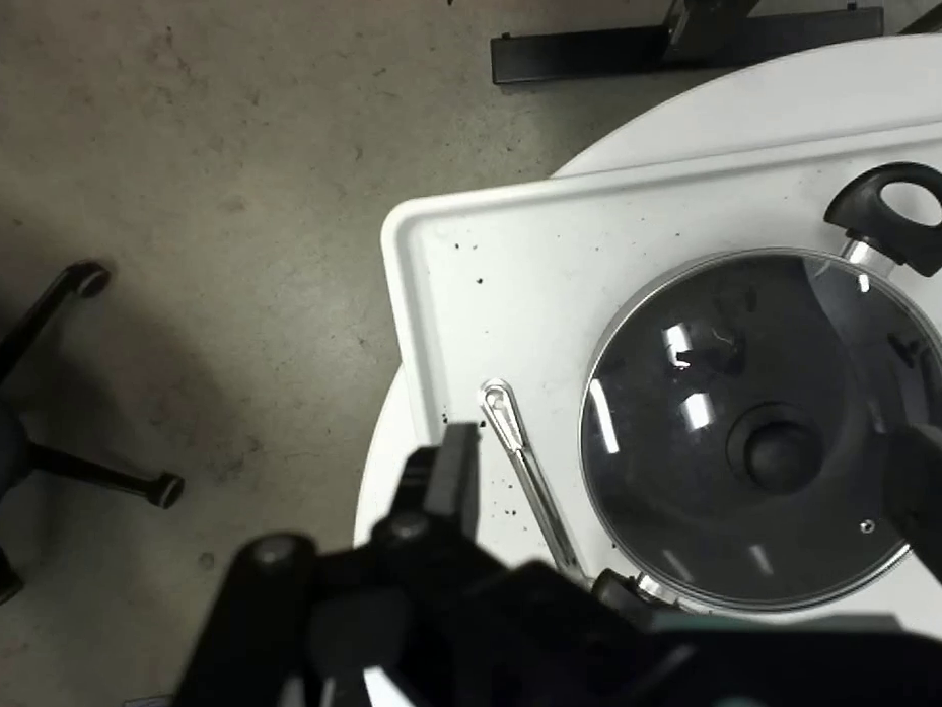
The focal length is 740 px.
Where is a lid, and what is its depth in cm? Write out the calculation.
Pixel: (763, 325)
Edge pixels: (678, 591), (848, 264)
Size in the image = √((848 - 678)² + (591 - 264)²) = 369 px
Physical size ≈ 25.4 cm
Distance from the camera = focal length · physical size / size in the image = 740 · 25.4 / 369 = 50.9 cm
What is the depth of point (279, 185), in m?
1.45
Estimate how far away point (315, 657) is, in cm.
10.4
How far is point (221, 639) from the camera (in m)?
0.09
